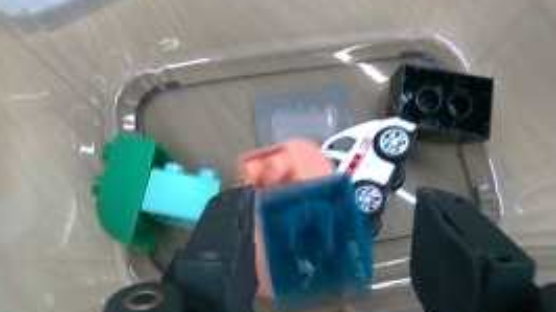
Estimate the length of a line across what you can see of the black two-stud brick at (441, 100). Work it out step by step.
Physical span: about 3.2 cm
Edge pixels: (435, 137), (446, 71)
Span in the image = sqrt((446 - 435)^2 + (137 - 71)^2) = 67 px
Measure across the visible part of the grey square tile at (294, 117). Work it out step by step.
Physical span: about 5.0 cm
Edge pixels: (256, 122), (350, 110)
Span in the image = sqrt((350 - 256)^2 + (122 - 110)^2) = 95 px
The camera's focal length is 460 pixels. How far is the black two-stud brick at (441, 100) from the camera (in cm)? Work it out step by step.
Depth = focal length * physical span / span in the image = 460 * 3.2 / 67 = 22.0 cm
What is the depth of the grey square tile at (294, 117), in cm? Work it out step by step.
Depth = focal length * physical span / span in the image = 460 * 5.0 / 95 = 24.2 cm
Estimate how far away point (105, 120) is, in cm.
23.8
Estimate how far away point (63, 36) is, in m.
0.246
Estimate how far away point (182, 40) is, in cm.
24.9
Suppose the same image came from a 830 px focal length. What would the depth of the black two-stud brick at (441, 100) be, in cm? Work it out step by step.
Depth = focal length * physical span / span in the image = 830 * 3.2 / 67 = 39.6 cm
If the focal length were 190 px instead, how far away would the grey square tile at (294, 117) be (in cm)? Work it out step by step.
Depth = focal length * physical span / span in the image = 190 * 5.0 / 95 = 10.0 cm
